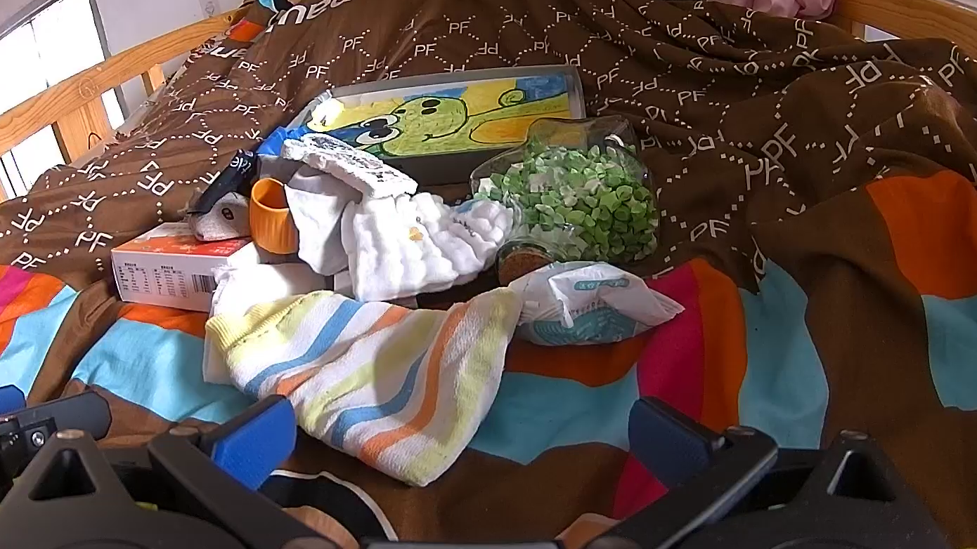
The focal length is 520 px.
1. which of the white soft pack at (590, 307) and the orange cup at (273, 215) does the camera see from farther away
The orange cup.
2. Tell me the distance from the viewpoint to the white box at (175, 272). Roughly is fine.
0.34 meters.
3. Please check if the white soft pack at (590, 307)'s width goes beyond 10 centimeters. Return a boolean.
False
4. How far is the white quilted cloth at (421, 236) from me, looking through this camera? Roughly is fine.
0.35 meters.
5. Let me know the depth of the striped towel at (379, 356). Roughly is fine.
0.28 meters.
